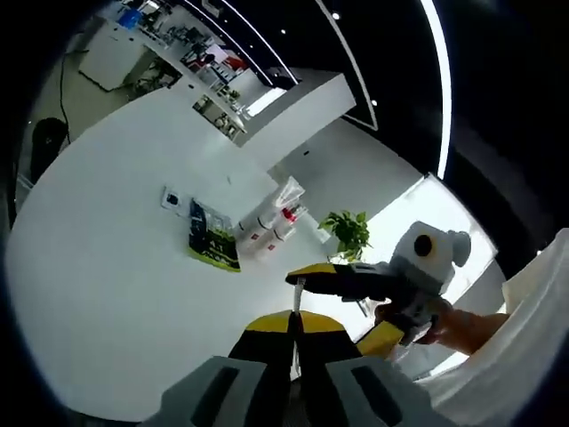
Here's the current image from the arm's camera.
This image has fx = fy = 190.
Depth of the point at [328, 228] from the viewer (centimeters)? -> Close to 135.3 cm.
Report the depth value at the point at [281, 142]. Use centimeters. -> It's about 286.6 cm away.
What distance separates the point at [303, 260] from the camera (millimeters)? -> About 741 mm from the camera.
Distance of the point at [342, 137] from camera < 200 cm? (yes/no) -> No
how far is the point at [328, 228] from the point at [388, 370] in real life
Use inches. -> Estimated: 52.3 in.
